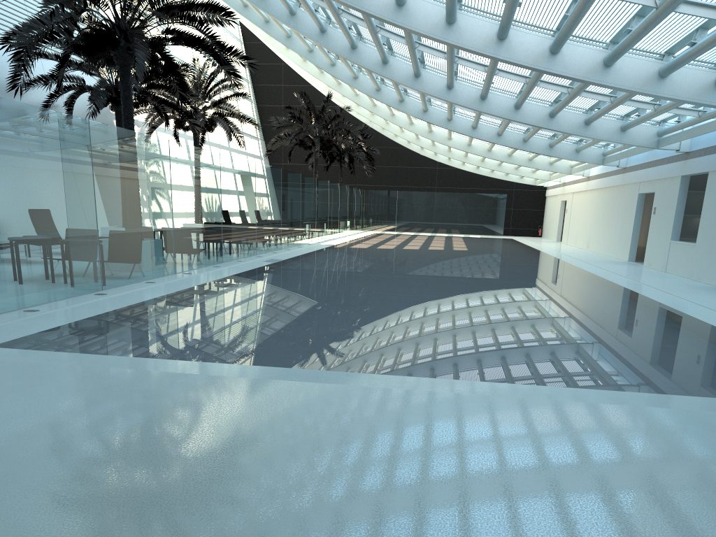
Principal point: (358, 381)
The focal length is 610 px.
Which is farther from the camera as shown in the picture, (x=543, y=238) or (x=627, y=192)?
(x=543, y=238)

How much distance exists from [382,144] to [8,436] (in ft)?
133

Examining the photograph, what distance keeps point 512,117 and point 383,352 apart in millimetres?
12748

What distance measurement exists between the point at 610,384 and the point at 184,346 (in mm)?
4365

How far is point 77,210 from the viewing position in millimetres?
9308

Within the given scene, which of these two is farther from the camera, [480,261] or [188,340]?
[480,261]

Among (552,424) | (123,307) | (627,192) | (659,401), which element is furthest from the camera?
(627,192)

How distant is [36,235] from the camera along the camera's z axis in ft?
27.6

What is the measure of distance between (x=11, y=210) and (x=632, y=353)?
7.95 metres

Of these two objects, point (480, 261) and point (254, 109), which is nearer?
point (480, 261)

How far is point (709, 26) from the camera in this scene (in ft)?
29.5

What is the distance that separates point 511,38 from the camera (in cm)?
1080

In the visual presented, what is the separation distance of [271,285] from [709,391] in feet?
27.0

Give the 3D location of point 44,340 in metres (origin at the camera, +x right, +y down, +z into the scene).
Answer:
(-3.43, -0.45, 6.67)

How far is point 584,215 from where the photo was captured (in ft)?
93.8

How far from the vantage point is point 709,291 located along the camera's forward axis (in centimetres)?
1302

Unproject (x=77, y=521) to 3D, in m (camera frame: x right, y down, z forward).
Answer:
(-1.32, 0.66, 2.87)

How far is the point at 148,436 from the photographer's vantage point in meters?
3.94

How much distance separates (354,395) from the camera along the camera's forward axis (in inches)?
195

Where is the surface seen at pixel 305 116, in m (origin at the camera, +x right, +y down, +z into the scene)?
(-2.56, -12.86, 29.53)

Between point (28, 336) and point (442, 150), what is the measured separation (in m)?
31.1

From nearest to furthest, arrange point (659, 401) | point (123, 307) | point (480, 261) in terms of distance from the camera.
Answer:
point (659, 401)
point (123, 307)
point (480, 261)

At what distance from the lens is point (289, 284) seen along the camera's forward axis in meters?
12.1
